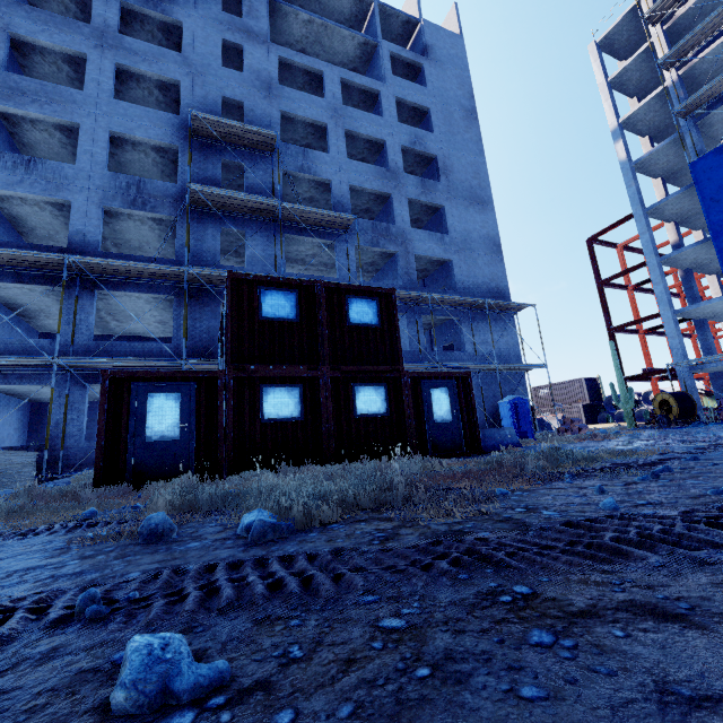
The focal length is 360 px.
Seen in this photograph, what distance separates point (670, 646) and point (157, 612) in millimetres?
1854

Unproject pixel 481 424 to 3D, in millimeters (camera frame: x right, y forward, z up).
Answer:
(7109, 21359, -3705)

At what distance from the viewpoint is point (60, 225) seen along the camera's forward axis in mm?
17766

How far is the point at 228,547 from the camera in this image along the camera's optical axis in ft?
8.61

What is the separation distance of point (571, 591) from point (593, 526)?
3.05ft

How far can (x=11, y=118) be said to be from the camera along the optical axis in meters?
16.4

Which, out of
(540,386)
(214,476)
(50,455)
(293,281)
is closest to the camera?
(214,476)

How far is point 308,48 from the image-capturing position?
84.4 feet

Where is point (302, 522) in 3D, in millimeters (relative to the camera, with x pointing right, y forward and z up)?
(-513, 3129, -1393)

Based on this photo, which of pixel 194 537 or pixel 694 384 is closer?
pixel 194 537

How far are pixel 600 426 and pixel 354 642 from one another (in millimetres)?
38331

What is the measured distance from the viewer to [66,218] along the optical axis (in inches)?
682

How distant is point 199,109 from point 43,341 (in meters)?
13.9

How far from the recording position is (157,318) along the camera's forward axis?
19891mm

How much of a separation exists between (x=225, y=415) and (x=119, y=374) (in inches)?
98.8

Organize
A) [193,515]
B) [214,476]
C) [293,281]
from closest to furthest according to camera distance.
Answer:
1. [193,515]
2. [214,476]
3. [293,281]

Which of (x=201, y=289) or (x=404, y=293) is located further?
(x=404, y=293)

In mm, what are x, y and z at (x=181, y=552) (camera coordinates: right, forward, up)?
(-1285, 2578, -1366)

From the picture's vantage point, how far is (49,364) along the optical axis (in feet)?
43.3

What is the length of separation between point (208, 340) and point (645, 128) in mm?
37182

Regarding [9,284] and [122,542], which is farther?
[9,284]

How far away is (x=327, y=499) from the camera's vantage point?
3646 mm

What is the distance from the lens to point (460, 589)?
1535mm
